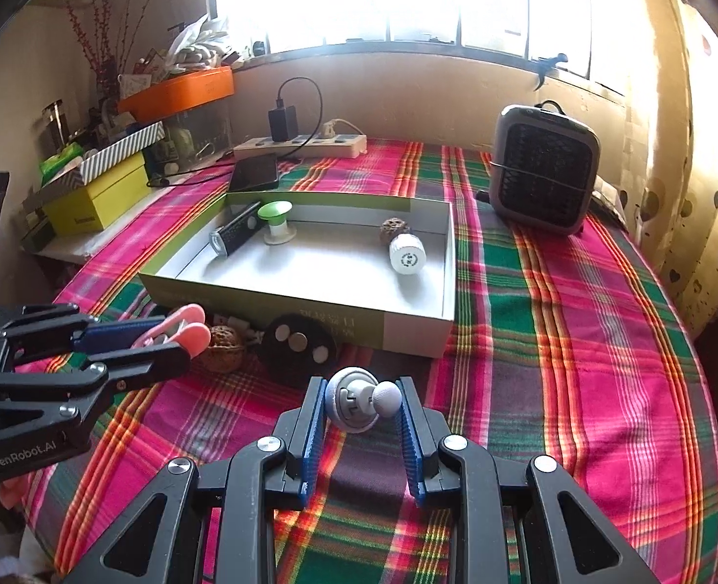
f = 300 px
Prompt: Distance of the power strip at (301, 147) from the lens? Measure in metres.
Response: 0.475 metres.

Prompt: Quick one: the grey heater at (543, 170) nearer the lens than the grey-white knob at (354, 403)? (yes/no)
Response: No.

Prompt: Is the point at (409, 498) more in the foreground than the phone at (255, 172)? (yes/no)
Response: Yes.

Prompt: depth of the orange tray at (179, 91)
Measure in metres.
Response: 0.416 metres.

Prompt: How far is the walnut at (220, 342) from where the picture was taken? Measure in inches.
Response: 6.5 inches.

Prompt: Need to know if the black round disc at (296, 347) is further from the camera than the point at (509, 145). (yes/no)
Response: No.

